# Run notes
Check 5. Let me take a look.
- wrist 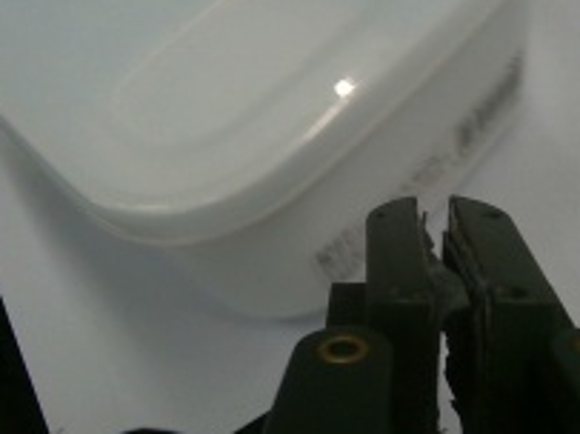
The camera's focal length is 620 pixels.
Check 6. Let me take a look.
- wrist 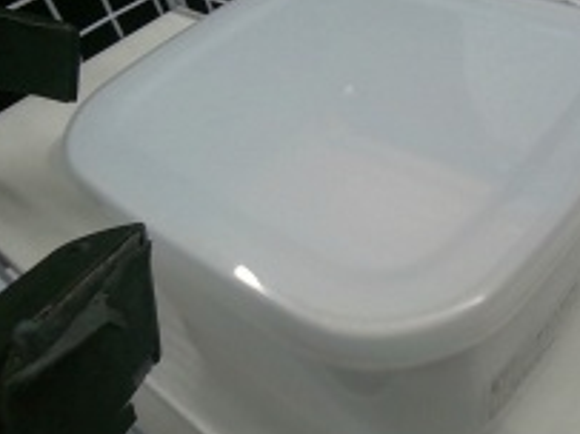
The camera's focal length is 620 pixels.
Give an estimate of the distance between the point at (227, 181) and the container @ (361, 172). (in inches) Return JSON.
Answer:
{"estimate_in": 1.3}
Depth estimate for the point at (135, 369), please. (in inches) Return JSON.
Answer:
{"estimate_in": 3.3}
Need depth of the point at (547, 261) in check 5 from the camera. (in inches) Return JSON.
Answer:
{"estimate_in": 5.6}
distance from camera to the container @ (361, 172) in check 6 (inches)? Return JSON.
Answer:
{"estimate_in": 5.7}
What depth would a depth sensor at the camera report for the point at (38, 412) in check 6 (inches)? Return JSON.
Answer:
{"estimate_in": 2.6}
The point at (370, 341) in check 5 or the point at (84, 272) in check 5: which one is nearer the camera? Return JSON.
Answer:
{"estimate": "point at (370, 341) in check 5"}
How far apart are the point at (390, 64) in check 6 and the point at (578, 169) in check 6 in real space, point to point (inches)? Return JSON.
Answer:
{"estimate_in": 2.5}
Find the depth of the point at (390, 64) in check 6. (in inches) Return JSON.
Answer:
{"estimate_in": 6.7}
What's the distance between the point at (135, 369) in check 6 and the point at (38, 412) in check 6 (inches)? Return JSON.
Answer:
{"estimate_in": 0.7}
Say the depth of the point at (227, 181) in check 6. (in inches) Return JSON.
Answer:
{"estimate_in": 6.0}
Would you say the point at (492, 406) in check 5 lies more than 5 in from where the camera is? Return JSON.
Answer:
{"estimate": false}
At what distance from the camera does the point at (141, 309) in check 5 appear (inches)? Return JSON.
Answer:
{"estimate_in": 6.9}
